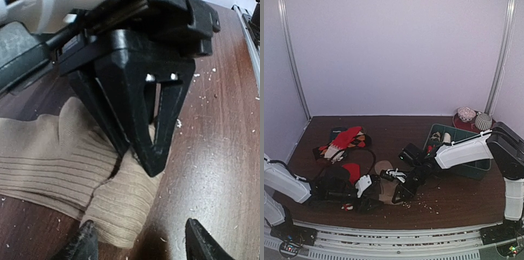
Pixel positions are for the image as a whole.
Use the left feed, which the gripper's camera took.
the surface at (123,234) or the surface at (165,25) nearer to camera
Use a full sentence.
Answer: Comparing the surface at (123,234) and the surface at (165,25), the smaller distance from the camera belongs to the surface at (165,25).
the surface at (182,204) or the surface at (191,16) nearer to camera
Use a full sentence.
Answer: Comparing the surface at (182,204) and the surface at (191,16), the smaller distance from the camera belongs to the surface at (191,16).
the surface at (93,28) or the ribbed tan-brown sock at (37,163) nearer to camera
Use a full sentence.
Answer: Comparing the surface at (93,28) and the ribbed tan-brown sock at (37,163), the smaller distance from the camera belongs to the surface at (93,28).
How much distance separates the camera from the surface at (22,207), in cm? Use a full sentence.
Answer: From the lens, the surface at (22,207) is about 12.1 centimetres away.
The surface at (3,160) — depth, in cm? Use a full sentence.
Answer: From where the picture was taken, the surface at (3,160) is about 13.8 centimetres away.
